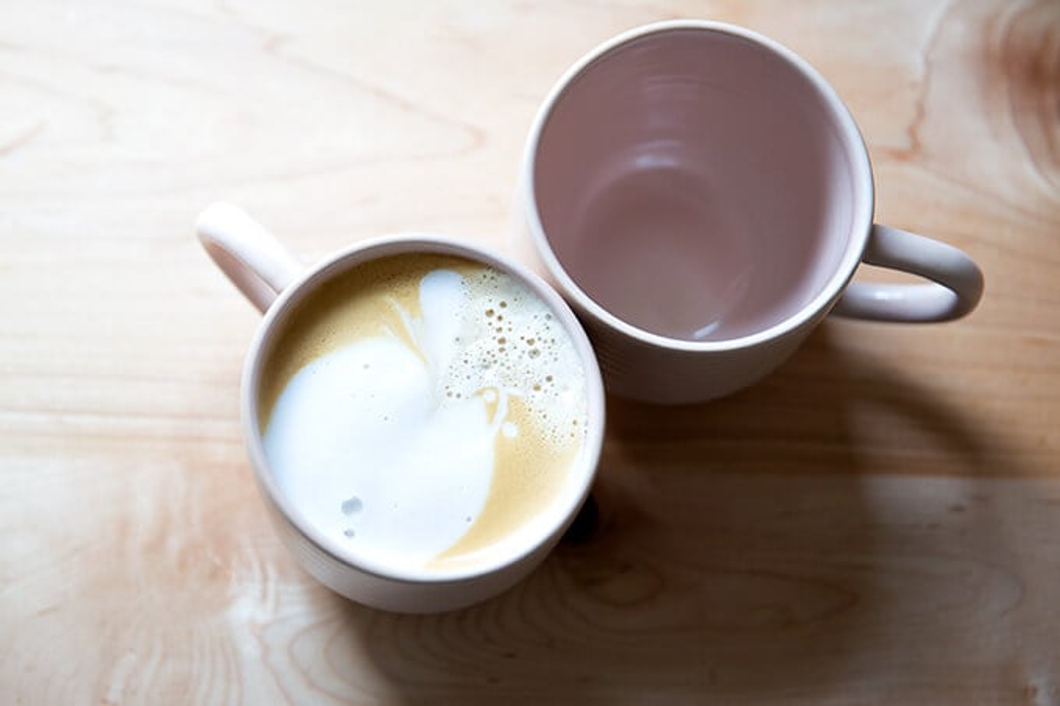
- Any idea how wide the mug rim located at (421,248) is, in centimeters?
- 8.4 centimeters
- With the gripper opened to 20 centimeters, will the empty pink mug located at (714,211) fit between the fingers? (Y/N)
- Y
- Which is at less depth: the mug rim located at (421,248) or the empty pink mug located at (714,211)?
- The mug rim
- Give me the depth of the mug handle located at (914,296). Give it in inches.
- 17.0 inches
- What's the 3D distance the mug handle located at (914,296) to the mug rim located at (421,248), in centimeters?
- 12.4 centimeters
